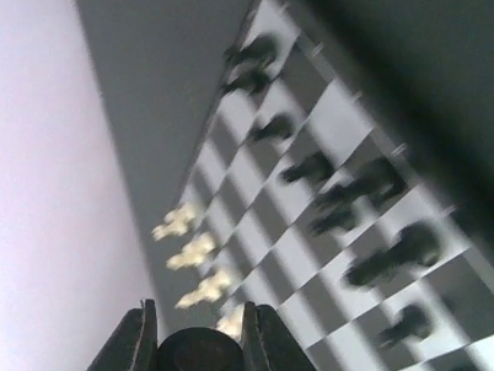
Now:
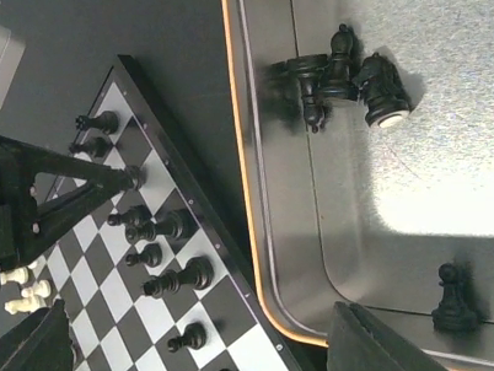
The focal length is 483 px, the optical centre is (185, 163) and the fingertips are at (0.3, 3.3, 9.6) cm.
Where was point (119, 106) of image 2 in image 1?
[278, 24]
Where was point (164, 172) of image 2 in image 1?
[355, 107]
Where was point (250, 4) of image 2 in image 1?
out of view
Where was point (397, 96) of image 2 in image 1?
out of view
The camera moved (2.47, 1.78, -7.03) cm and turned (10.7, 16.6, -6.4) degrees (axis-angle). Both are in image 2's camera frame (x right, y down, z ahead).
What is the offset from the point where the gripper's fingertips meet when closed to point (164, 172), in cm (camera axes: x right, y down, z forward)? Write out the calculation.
In image 1: (355, 107)
Lens distortion: small
With the camera's turn undone = (355, 107) rotated by (-10.7, -16.6, 6.4) degrees = (208, 209)
Shift in x = 208 − 164 = 44 px
Pixels from centre = 208 − 185 = 23 px
Depth = (focal length × move right − pixels from centre × move ahead) / shift = (483 × 2.47 − 23 × (-7.03)) / 44 = (1193.01 − (-161.69)) / 44 = 1354.7 / 44 = 30.8 cm
Right of the camera = (x − centre x) × depth / focal length = (164 − 185) × 30.8 / 483 = -1.3 cm
Down from the camera = (y − centre y) × depth / focal length = (172 − 163) × 30.8 / 483 = 0.6 cm
Offset = (right, down, depth) − fingertips = (-1.3, 0.6, 30.8) − (0.3, 3.3, 9.6) = (-1.6, -2.7, 21.2) cm
If I closed now, would that point be between the fingertips? no
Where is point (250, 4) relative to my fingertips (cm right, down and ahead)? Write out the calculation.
In image 1: out of view, so can't triangulate
Estimated depth ≈ 21.5 cm
Right of the camera = (x − centre x) × depth / focal length = (250 − 185) × 21.5 / 483 = 2.9 cm
Down from the camera = (y − centre y) × depth / focal length = (4 − 163) × 21.5 / 483 = -7.1 cm
Offset = (right, down, depth) − fingertips = (2.9, -7.1, 21.5) − (0.3, 3.3, 9.6) = (2.6, -10.4, 11.9) cm
If I closed now, would that point be between the fingertips? no
